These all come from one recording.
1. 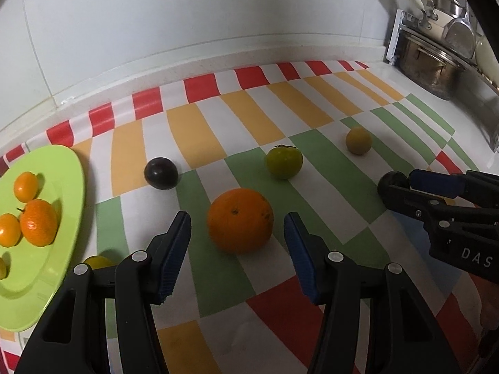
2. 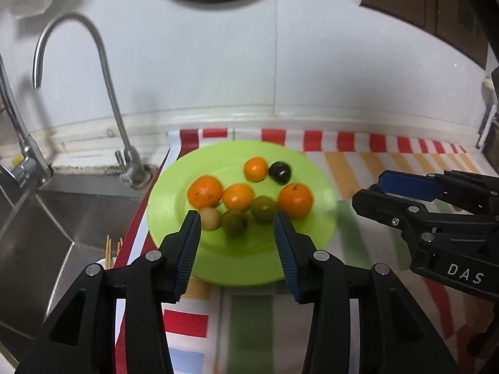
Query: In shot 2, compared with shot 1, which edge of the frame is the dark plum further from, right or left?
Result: Left.
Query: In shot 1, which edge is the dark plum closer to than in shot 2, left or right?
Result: Left.
